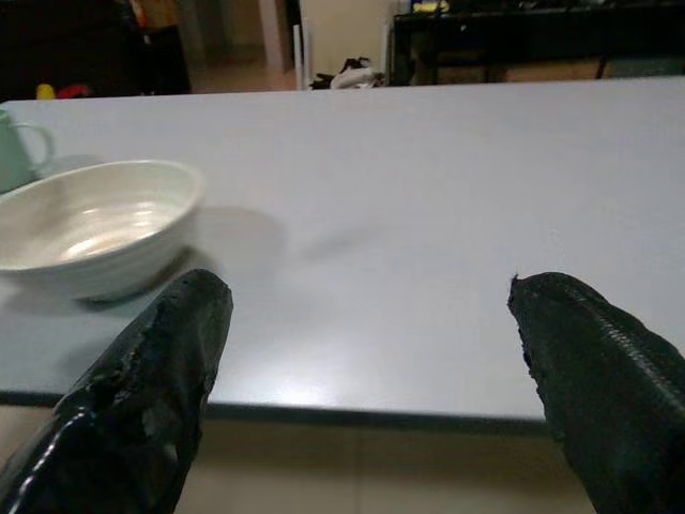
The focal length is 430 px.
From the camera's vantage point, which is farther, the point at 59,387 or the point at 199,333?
the point at 59,387

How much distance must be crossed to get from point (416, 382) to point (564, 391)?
0.156 m

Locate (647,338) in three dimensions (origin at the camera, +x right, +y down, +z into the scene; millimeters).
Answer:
(49, 14, 69)

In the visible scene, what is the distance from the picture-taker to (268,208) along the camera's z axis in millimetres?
399

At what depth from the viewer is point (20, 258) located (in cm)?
30.0

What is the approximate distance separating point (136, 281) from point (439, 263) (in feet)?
0.688

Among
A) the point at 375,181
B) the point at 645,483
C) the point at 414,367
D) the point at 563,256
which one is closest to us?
the point at 645,483

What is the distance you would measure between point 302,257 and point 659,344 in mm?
274

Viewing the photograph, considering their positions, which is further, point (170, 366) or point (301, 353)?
point (301, 353)

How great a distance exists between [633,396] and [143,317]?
7.7 cm

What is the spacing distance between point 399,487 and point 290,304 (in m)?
0.691

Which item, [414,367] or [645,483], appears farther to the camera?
[414,367]

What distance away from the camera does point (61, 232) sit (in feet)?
1.084

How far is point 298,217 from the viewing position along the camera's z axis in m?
0.381

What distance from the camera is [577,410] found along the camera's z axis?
7.5 centimetres

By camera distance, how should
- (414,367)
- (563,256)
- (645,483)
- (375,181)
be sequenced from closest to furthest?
(645,483) → (414,367) → (563,256) → (375,181)

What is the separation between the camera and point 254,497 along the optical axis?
82.1 cm

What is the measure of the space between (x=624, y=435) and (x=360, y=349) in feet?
0.626

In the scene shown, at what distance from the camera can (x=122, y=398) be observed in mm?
61

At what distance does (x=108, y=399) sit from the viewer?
0.196 ft

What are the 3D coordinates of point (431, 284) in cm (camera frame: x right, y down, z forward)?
(6.1, 2.1, 29.5)

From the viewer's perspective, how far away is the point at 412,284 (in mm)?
296

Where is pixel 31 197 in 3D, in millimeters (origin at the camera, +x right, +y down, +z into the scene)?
(-232, -42, 325)
